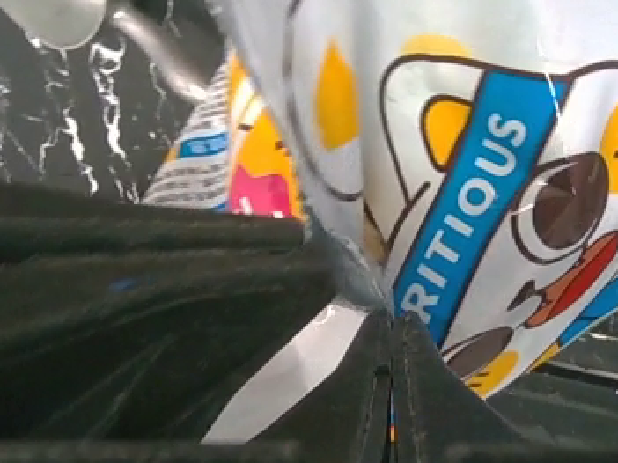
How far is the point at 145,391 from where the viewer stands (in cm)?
10.9

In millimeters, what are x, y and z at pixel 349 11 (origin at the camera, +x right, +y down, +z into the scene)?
(7, -39, 122)

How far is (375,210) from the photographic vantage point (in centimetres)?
13.9

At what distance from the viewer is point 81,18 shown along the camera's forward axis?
1.292ft

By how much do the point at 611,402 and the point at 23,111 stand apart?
16.76 inches

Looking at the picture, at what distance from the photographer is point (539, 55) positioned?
122 millimetres

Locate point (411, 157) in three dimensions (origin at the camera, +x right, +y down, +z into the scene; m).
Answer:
(0.020, -0.014, 0.133)

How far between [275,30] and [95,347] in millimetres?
62

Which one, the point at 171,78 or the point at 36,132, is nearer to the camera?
the point at 171,78

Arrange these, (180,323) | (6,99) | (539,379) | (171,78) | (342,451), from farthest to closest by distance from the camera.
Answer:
(6,99) → (539,379) → (171,78) → (180,323) → (342,451)

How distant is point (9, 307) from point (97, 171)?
0.423m

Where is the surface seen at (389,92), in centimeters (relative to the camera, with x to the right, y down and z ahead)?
(1.5, -2.6, 12.9)

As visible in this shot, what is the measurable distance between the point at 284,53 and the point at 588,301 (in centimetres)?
10.2

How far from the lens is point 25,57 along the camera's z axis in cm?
47.3

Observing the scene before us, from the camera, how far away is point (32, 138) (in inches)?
19.73

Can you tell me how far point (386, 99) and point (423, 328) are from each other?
0.146 ft

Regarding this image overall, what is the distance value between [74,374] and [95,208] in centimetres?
2.6

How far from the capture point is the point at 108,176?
1.594 feet

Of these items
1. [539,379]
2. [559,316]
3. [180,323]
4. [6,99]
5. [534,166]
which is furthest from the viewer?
[6,99]

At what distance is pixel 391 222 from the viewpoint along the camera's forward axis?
0.458 ft

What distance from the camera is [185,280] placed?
10.4cm

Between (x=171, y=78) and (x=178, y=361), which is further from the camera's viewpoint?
(x=171, y=78)

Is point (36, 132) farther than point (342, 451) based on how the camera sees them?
Yes
